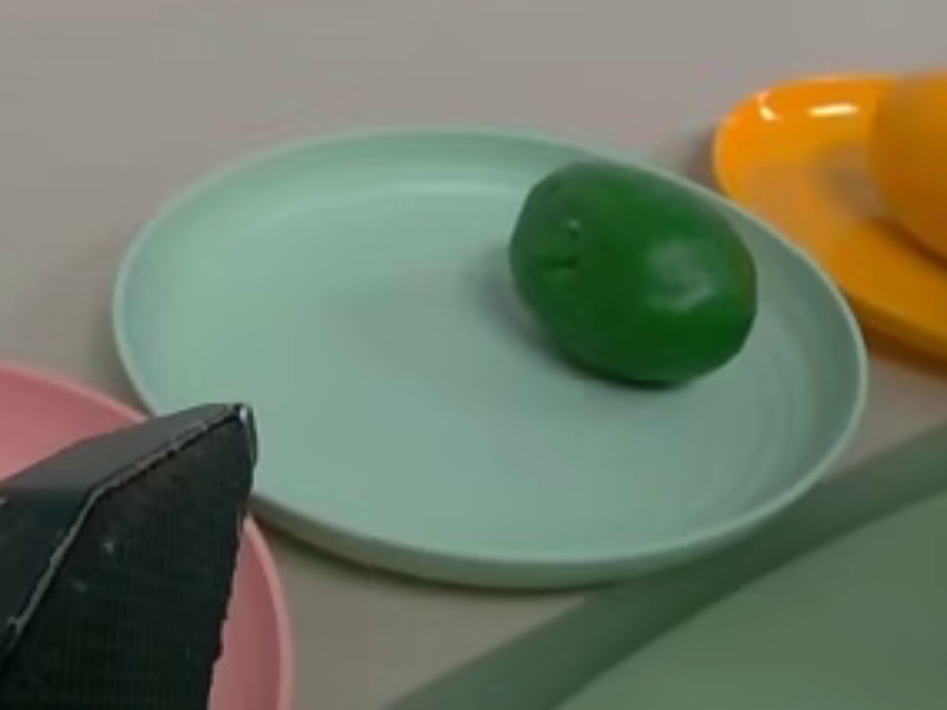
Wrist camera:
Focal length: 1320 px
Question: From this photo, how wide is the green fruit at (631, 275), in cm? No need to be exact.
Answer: Approx. 7 centimetres

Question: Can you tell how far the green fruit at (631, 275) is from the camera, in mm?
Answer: Approx. 332 millimetres

